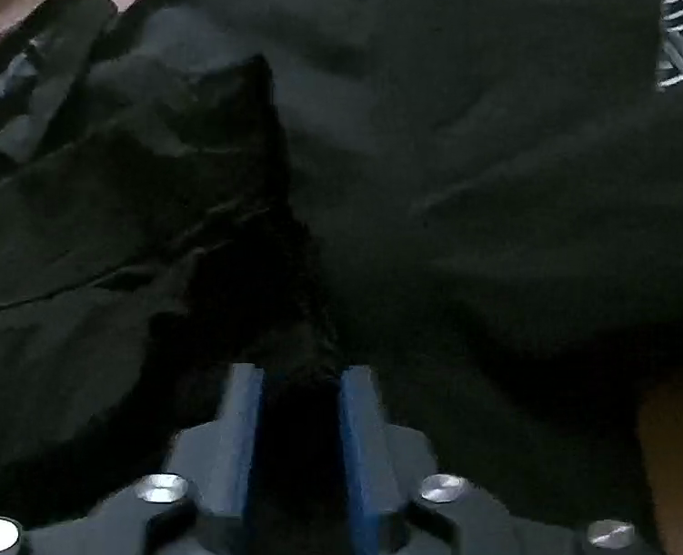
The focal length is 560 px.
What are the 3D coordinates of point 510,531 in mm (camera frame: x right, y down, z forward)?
(25, 37, 76)

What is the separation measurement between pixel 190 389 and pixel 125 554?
0.095 m

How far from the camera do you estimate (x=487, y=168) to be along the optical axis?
0.174m

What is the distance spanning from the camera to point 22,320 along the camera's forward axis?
17.8 cm

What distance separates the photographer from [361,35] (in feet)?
0.695

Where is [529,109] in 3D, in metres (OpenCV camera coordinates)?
(0.064, -0.055, 0.179)

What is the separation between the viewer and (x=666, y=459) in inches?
5.01

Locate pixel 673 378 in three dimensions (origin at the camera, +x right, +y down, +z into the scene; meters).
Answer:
(0.093, 0.030, 0.140)

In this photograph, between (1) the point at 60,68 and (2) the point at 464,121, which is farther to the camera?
(1) the point at 60,68

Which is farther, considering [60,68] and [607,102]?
[60,68]

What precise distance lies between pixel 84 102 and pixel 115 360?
142 millimetres

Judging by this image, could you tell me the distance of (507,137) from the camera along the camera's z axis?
6.97 inches

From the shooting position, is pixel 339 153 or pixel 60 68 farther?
pixel 60 68

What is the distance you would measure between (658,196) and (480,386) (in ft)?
0.245

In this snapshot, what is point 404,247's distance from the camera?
17.0cm

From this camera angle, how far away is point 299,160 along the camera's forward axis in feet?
0.639

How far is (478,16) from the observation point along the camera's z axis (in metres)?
0.202

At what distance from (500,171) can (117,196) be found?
0.131m

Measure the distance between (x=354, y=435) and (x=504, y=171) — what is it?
0.342 ft

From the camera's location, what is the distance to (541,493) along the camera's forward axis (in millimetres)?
133

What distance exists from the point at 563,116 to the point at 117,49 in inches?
8.40
